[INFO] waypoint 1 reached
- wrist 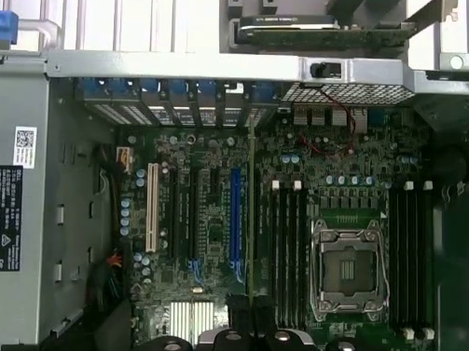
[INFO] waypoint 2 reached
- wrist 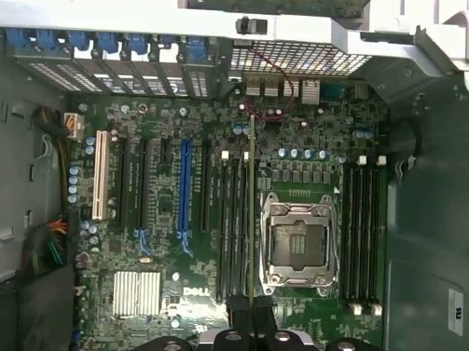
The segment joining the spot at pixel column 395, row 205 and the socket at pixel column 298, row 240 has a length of 10 centimetres.
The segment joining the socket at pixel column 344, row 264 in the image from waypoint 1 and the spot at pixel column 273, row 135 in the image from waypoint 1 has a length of 15 centimetres.
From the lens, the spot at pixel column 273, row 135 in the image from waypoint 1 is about 38 centimetres away.
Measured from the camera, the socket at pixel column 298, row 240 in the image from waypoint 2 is 37 centimetres away.
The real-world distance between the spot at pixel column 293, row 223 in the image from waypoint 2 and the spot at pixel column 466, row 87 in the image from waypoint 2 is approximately 19 centimetres.
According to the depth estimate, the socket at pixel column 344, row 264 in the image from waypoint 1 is 37 centimetres from the camera.
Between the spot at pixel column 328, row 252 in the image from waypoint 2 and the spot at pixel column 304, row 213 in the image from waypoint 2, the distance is 5 centimetres.
